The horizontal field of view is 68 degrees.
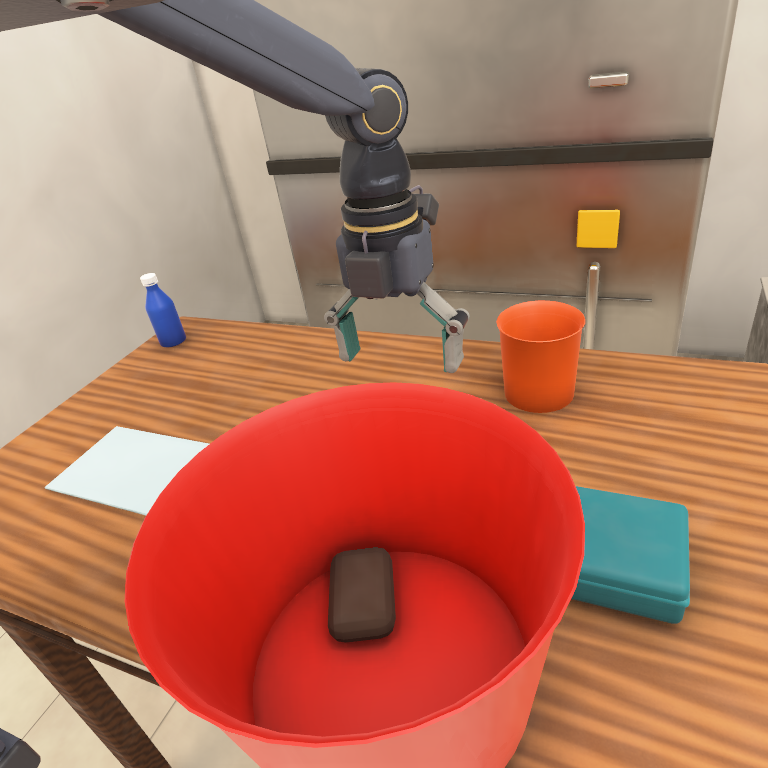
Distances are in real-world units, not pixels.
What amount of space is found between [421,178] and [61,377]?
140.4 centimetres

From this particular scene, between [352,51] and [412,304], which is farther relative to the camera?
[412,304]

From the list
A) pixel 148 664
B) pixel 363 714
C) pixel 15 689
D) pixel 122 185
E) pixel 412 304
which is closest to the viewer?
pixel 148 664

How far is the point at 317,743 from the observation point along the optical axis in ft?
0.842

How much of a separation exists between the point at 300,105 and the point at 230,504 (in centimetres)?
30.8

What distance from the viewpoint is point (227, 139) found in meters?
2.273

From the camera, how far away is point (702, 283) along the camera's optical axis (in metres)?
1.896

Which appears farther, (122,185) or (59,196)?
(122,185)

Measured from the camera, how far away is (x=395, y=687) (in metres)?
0.459

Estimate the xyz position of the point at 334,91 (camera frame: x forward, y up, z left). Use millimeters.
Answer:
(384, 197, 33)

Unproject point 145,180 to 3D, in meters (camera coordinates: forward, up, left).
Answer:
(2.005, 0.717, 0.841)

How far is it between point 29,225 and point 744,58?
6.696ft

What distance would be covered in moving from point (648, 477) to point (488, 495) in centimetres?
23.9

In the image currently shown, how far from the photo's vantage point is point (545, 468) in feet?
1.293

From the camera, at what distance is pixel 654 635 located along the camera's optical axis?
47.0cm

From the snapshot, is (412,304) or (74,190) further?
(74,190)

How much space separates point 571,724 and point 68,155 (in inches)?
76.90

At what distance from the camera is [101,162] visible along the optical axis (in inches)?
72.31

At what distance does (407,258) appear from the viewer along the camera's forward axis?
0.461m

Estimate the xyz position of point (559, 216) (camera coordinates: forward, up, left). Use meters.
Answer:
(0.899, 0.265, -0.277)

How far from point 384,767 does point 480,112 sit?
84.1 cm

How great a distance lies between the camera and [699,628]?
1.542ft

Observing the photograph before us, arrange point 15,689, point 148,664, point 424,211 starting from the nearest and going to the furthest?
point 148,664 → point 424,211 → point 15,689
